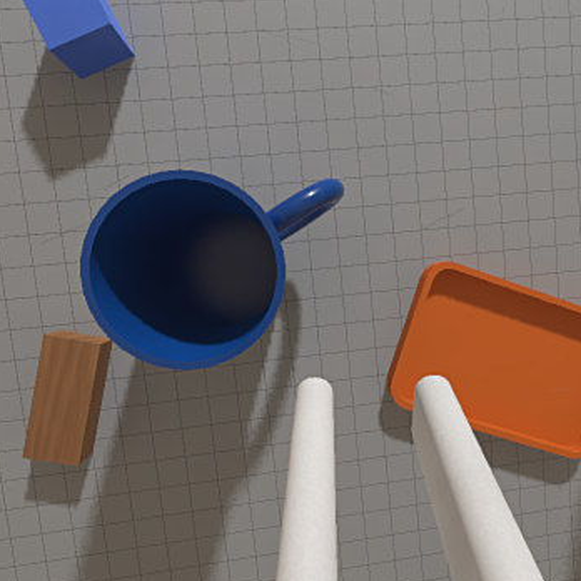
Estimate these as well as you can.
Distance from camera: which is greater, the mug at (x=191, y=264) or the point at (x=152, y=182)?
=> mug at (x=191, y=264)
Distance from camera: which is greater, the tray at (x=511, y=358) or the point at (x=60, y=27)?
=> tray at (x=511, y=358)
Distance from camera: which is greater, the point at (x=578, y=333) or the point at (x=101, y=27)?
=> point at (x=578, y=333)
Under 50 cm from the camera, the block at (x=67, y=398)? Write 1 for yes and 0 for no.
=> 1
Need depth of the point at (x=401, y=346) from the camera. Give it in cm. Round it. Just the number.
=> 24
